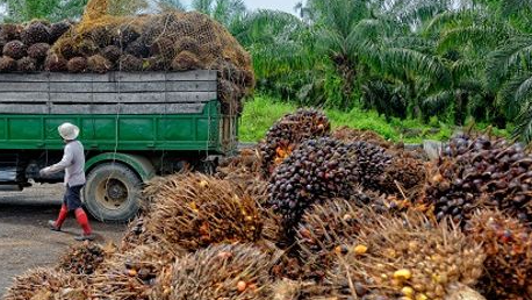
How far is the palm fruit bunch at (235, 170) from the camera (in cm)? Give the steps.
Edges: (215, 174), (260, 174)
Actual size ~ 27.6 cm
Size in the image = 260 - 215 = 45 px
Focal length ~ 680 px
Depth = focal length * actual size / size in the image = 680 * 27.6 / 45 = 417.1 cm
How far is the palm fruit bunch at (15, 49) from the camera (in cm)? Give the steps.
Edges: (2, 49), (26, 49)
Actual size ~ 35.2 cm
Size in the image = 26 - 2 = 24 px
Depth = focal length * actual size / size in the image = 680 * 35.2 / 24 = 997.3 cm
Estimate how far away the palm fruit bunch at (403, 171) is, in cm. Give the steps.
Edges: (383, 172), (426, 172)
Actual size ~ 20.1 cm
Size in the image = 426 - 383 = 43 px
Depth = focal length * actual size / size in the image = 680 * 20.1 / 43 = 317.9 cm
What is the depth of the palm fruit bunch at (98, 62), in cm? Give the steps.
Edges: (87, 63), (111, 63)
Actual size ~ 35.4 cm
Size in the image = 111 - 87 = 24 px
Depth = focal length * actual size / size in the image = 680 * 35.4 / 24 = 1003.0 cm
